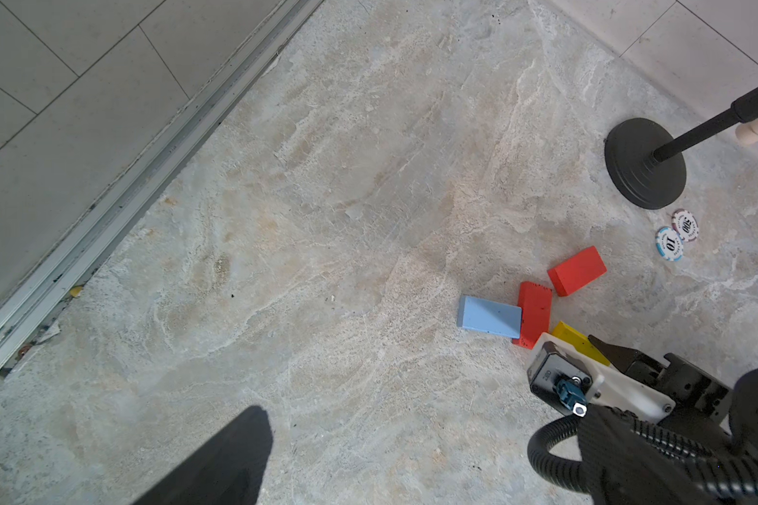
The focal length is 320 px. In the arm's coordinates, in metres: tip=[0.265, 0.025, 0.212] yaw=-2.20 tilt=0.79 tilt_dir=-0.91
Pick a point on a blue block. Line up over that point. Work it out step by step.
Blue block: at (487, 315)
Going straight down, the gripper lands at: (364, 360)
Gap right in the image ~ 0.109 m
Gap up in the image ~ 0.035 m
Image right, in the arm's axes = (cos(yaw), sin(yaw)) = (cos(-2.20), sin(-2.20)) = (-0.589, -0.808)
Image up, in the arm's axes = (-sin(yaw), cos(yaw)) = (0.808, -0.589)
Move = gap right * image right + gap up * image up = 0.109 * (-0.589, -0.808) + 0.035 * (0.808, -0.589) = (-0.036, -0.109) m
New position = tip + move = (0.265, 0.025) + (-0.036, -0.109) = (0.229, -0.084) m
Length of the move = sqrt((-0.036)**2 + (-0.109)**2) = 0.115 m
Lined up before the move (within 0.02 m)? 0.115 >= 0.02, so no
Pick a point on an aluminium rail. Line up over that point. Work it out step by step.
Aluminium rail: at (176, 138)
Going straight down, the gripper lands at: (364, 360)
Gap right in the image ~ -0.183 m
Gap up in the image ~ 0.188 m
Image right, in the arm's axes = (cos(yaw), sin(yaw)) = (cos(-2.20), sin(-2.20)) = (-0.589, -0.808)
Image up, in the arm's axes = (-sin(yaw), cos(yaw)) = (0.808, -0.589)
Move = gap right * image right + gap up * image up = -0.183 * (-0.589, -0.808) + 0.188 * (0.808, -0.589) = (0.260, 0.037) m
New position = tip + move = (0.265, 0.025) + (0.260, 0.037) = (0.525, 0.062) m
Length of the move = sqrt(0.260**2 + 0.037**2) = 0.263 m
Lined up before the move (within 0.02 m)? 0.263 >= 0.02, so no
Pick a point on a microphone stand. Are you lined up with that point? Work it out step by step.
Microphone stand: at (643, 163)
Going straight down, the gripper lands at: (364, 360)
Gap right in the image ~ 0.321 m
Gap up in the image ~ 0.204 m
Image right, in the arm's axes = (cos(yaw), sin(yaw)) = (cos(-2.20), sin(-2.20)) = (-0.589, -0.808)
Image up, in the arm's axes = (-sin(yaw), cos(yaw)) = (0.808, -0.589)
Move = gap right * image right + gap up * image up = 0.321 * (-0.589, -0.808) + 0.204 * (0.808, -0.589) = (-0.024, -0.380) m
New position = tip + move = (0.265, 0.025) + (-0.024, -0.380) = (0.241, -0.355) m
Length of the move = sqrt((-0.024)**2 + (-0.380)**2) = 0.381 m
Lined up (within 0.02 m)? 0.381 >= 0.02, so no
